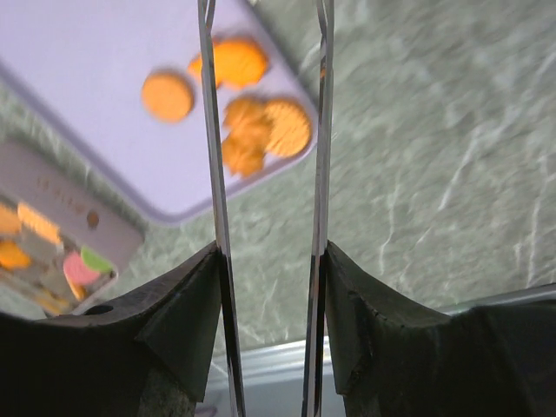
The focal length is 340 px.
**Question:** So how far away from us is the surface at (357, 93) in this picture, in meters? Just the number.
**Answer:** 0.264

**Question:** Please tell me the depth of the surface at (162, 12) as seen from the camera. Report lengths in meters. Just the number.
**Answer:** 0.249

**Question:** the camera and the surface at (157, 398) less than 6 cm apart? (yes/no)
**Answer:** No.

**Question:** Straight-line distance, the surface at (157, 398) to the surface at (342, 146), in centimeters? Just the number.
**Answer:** 25.0

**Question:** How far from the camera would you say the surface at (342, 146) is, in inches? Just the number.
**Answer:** 11.6

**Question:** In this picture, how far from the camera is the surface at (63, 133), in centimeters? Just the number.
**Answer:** 32.5

